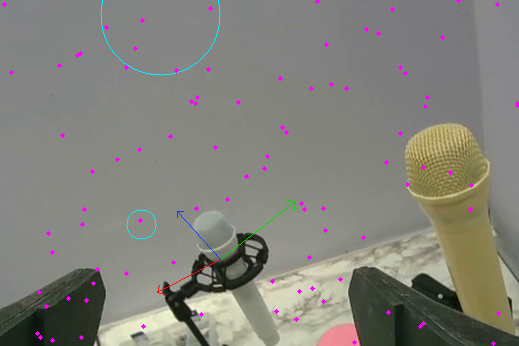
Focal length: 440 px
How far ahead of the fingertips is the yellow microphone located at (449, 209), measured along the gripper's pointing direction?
100 mm.
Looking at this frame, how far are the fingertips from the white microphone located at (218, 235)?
366 mm.
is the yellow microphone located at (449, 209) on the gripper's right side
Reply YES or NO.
YES.
